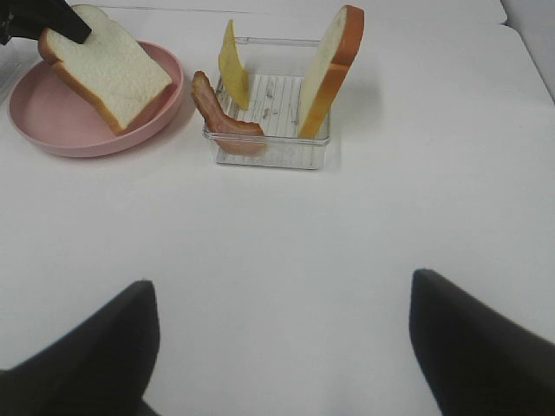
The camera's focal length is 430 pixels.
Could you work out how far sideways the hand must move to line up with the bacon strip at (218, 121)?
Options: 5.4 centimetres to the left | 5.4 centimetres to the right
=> 5.4 centimetres to the left
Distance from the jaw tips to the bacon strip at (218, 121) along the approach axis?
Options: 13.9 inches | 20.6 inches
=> 13.9 inches
